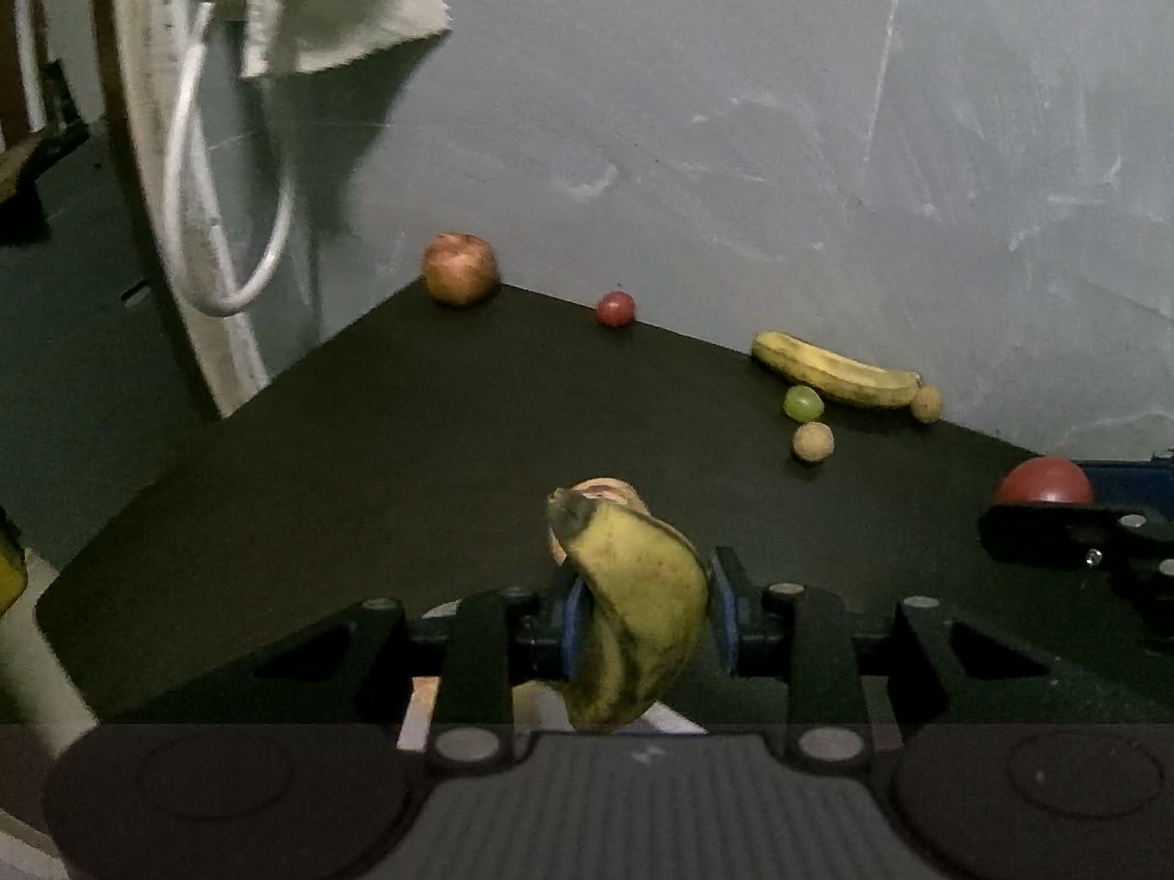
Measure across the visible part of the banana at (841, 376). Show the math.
Physical size ≈ 12.7 cm
Edges: (752, 349), (913, 398)
Size in the image = √((913 − 752)² + (398 − 349)²) = 168 px
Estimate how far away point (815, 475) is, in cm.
39.1
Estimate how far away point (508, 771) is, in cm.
5.4
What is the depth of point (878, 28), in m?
0.310
